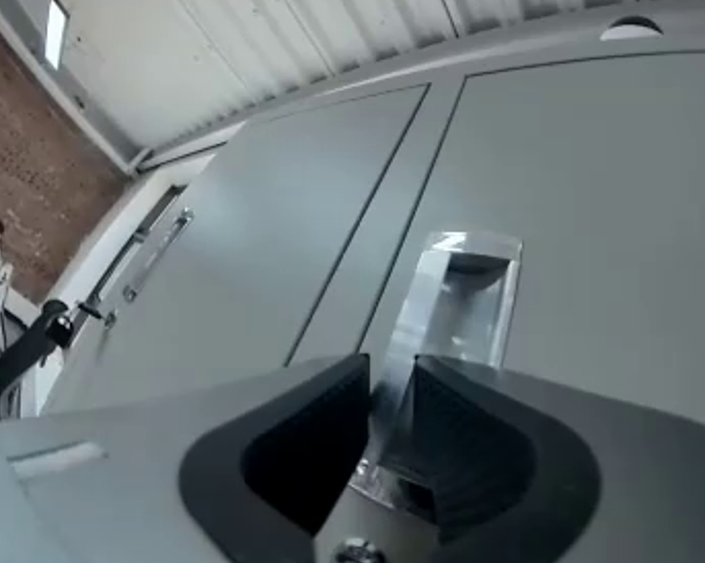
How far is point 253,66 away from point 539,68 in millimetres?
2043

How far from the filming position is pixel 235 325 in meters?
0.178

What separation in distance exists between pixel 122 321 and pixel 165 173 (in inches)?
155.17

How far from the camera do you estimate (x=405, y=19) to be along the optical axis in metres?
0.991

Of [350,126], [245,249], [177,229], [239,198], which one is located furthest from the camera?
[177,229]

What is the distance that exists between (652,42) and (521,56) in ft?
0.323

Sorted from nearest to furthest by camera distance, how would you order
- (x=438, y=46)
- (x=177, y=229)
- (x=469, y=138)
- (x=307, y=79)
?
(x=469, y=138) → (x=177, y=229) → (x=438, y=46) → (x=307, y=79)

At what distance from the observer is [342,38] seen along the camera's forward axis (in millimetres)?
1199

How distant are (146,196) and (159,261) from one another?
12.956 feet

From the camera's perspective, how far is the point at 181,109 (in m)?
2.483

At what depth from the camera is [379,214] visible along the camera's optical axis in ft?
0.540

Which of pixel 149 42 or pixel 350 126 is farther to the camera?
pixel 149 42

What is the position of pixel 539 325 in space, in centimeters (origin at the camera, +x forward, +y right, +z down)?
(9.8, 6.3, 1.8)

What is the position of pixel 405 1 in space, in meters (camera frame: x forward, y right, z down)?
(0.923, 0.206, -1.130)

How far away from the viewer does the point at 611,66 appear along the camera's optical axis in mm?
123

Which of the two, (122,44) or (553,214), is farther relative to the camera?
(122,44)

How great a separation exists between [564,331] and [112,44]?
3.656 metres

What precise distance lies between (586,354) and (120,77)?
13.082 ft

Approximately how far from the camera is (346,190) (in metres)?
0.191

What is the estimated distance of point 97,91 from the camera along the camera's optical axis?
9.495 ft

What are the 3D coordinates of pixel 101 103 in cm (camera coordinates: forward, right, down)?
(316.0, -349.6, -215.8)

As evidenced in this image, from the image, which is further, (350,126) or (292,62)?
(292,62)

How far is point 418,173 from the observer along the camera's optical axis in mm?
165
